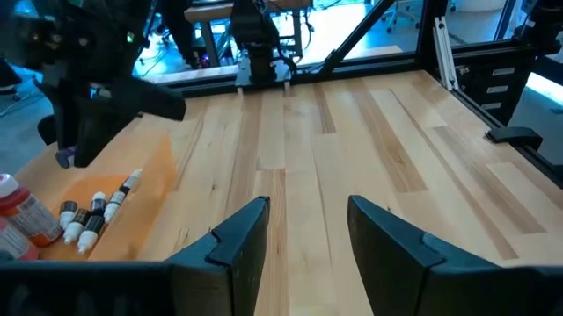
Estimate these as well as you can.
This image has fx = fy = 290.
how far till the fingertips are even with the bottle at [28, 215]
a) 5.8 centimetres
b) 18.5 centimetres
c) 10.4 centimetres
b
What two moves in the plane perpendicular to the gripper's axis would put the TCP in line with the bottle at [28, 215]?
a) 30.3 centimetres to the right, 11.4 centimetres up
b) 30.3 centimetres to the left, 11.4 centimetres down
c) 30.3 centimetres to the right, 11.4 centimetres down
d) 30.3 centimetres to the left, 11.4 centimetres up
b
